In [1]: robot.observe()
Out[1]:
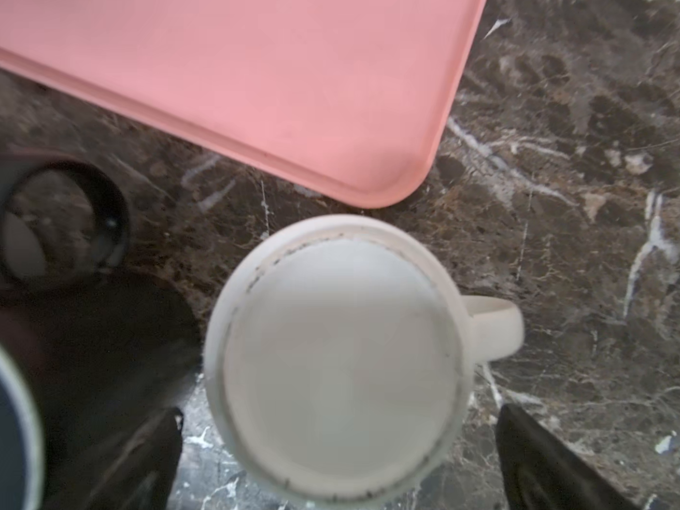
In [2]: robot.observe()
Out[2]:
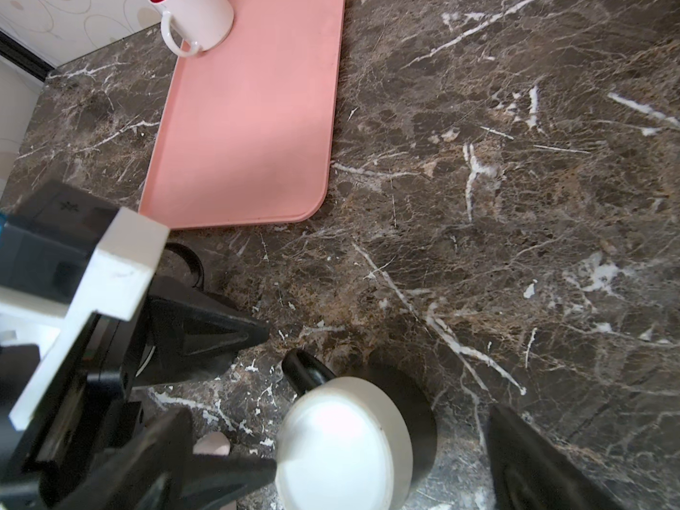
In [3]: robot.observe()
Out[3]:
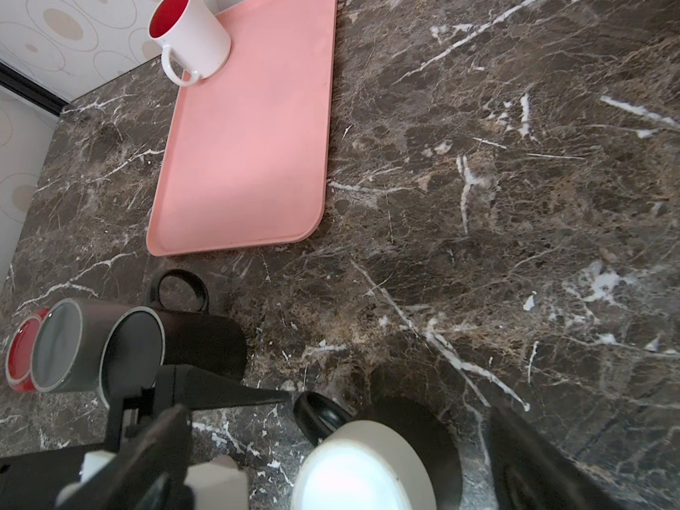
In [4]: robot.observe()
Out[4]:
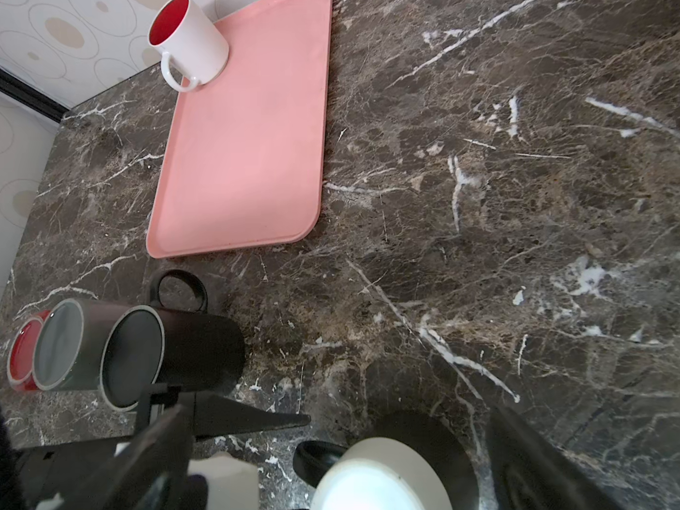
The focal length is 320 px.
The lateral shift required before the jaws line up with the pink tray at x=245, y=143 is 4.6 in left.
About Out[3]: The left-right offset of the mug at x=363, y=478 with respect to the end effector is 0.6 in right.
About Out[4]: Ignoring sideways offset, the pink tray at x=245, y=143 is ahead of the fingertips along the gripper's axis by 14.9 in.
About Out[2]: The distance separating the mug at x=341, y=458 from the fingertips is 3.6 in.
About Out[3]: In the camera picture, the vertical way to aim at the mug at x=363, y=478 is down.
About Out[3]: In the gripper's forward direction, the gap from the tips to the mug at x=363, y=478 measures 1.3 in.
